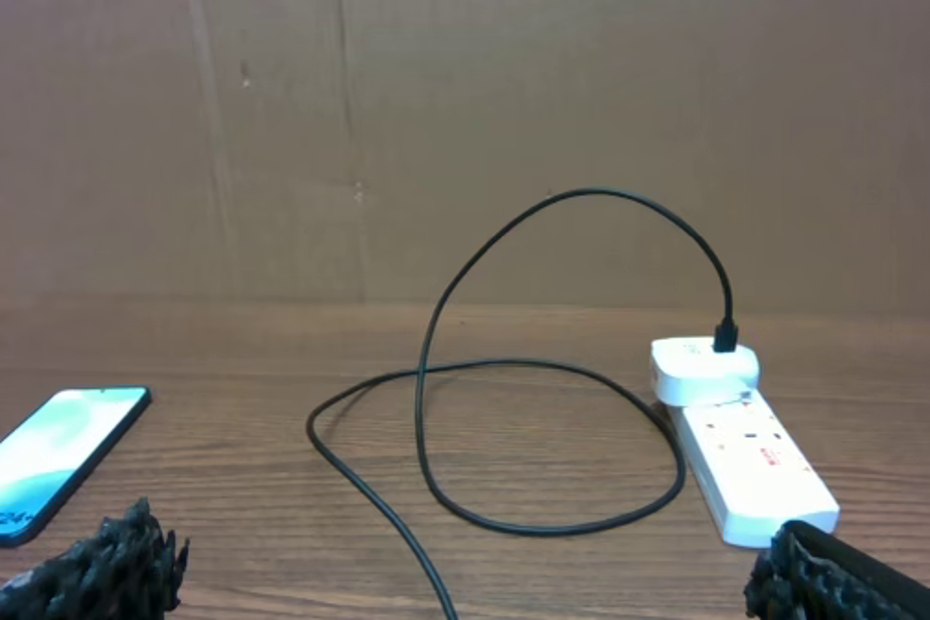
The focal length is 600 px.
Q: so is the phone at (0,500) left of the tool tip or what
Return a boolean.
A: True
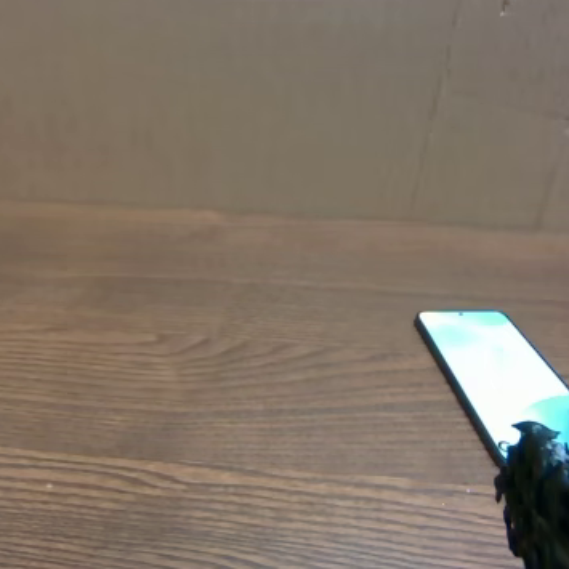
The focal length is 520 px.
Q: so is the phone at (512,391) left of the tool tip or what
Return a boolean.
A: False
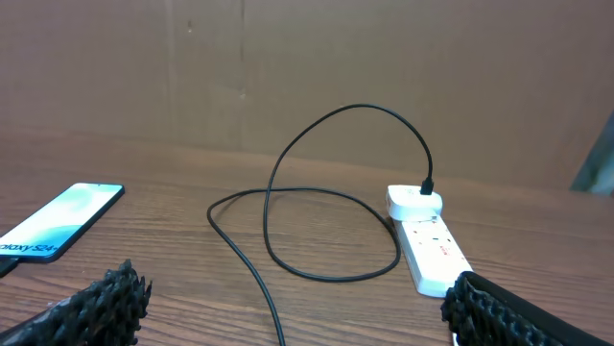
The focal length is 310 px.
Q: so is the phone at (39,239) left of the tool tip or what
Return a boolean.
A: True
